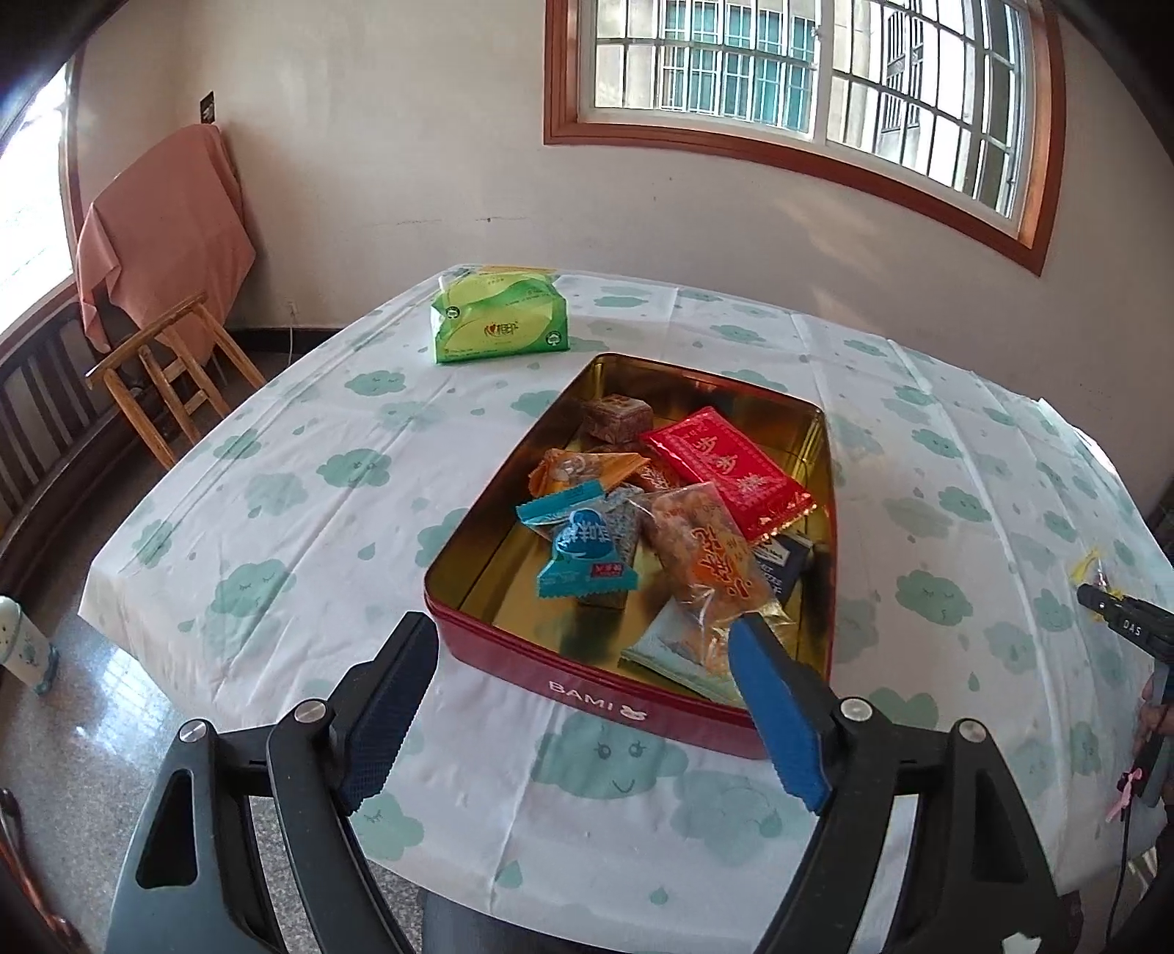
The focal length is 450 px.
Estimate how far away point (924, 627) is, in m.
0.22
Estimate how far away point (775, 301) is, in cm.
113.3
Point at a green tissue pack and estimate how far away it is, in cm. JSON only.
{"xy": [495, 310], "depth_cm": 40.3}
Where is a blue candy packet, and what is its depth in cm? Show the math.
Pixel: (585, 564)
Edges: (579, 508), (588, 594)
Size in the image = sqrt((588 - 579)^2 + (594 - 508)^2) = 86 px
Physical size ≈ 3.7 cm
Depth = focal length * physical size / size in the image = 450 * 3.7 / 86 = 19.4 cm
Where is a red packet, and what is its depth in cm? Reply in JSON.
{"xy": [703, 445], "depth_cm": 27.9}
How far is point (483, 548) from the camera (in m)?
0.24
